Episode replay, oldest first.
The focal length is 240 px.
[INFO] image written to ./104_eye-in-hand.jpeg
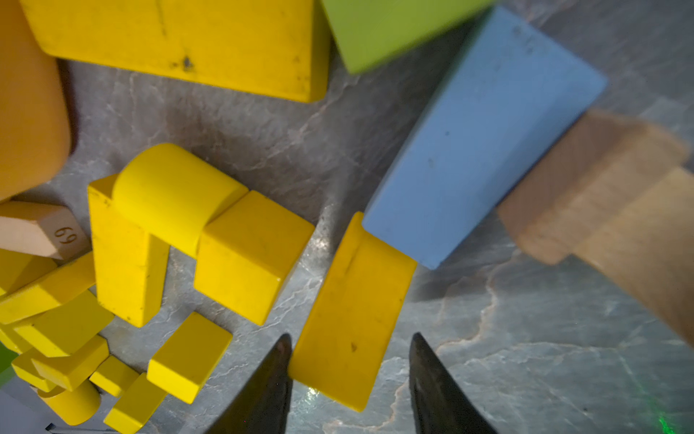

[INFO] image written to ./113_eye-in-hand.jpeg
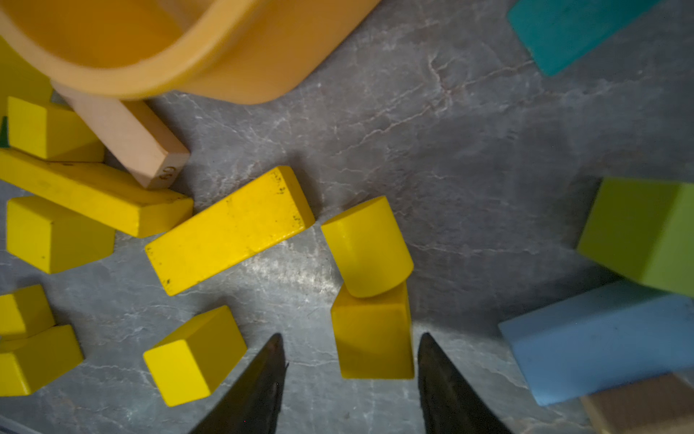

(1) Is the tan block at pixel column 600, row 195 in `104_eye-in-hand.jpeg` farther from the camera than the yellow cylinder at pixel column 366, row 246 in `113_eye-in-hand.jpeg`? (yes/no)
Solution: no
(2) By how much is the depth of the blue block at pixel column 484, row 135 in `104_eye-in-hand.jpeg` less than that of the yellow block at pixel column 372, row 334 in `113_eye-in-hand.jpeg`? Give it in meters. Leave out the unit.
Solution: 0.035
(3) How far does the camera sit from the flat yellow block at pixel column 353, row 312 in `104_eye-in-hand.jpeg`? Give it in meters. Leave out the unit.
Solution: 0.078
